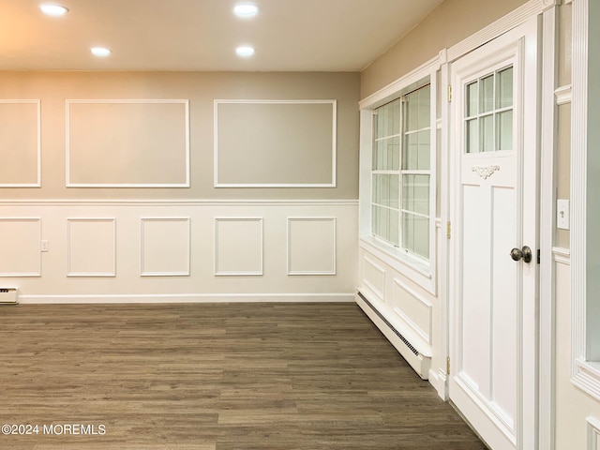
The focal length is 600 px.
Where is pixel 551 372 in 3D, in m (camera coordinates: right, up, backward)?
(0.94, -0.55, -2.24)

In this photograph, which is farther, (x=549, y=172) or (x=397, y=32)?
(x=397, y=32)

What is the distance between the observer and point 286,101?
606 cm

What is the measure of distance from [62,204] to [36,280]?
818mm

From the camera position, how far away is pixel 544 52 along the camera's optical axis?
7.46 feet

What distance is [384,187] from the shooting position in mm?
5547

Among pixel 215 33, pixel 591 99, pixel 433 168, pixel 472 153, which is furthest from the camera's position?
pixel 215 33

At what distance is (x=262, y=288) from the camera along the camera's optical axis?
6.17 m

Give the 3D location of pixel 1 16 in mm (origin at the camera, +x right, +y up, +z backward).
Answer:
(-1970, 1376, -3936)

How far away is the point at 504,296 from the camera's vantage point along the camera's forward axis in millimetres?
2664

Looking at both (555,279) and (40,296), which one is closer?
(555,279)

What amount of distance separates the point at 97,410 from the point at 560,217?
8.40 feet

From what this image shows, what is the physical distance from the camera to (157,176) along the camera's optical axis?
6.05 metres

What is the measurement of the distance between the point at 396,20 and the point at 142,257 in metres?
3.52

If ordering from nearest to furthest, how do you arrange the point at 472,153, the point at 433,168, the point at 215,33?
the point at 472,153
the point at 433,168
the point at 215,33

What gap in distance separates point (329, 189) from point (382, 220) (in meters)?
0.77

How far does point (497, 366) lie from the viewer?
9.07 ft

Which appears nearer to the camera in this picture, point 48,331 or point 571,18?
point 571,18

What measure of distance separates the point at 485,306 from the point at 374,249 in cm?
258

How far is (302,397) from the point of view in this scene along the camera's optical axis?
348cm

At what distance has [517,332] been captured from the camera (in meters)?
2.50

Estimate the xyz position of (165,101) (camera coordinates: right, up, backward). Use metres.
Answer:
(-1.35, 1.24, -6.00)

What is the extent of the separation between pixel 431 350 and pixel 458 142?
1.37 metres
